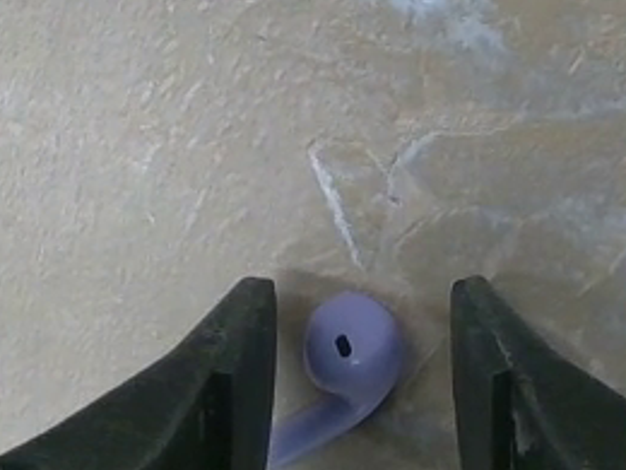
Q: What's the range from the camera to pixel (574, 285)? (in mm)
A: 150 mm
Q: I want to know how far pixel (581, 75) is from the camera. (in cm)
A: 14.8 cm
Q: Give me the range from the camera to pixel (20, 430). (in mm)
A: 166 mm
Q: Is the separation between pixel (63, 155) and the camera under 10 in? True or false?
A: True
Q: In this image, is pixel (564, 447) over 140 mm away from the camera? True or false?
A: False
